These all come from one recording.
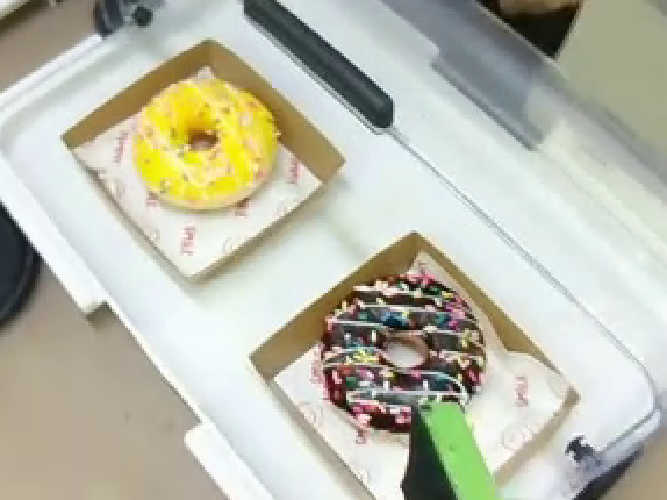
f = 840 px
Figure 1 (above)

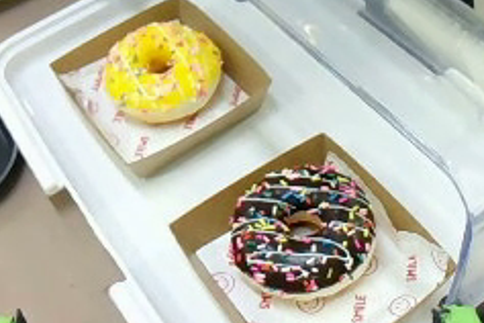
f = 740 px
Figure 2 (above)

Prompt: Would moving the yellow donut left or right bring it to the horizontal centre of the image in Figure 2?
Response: right

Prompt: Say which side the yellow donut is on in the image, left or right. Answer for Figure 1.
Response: left

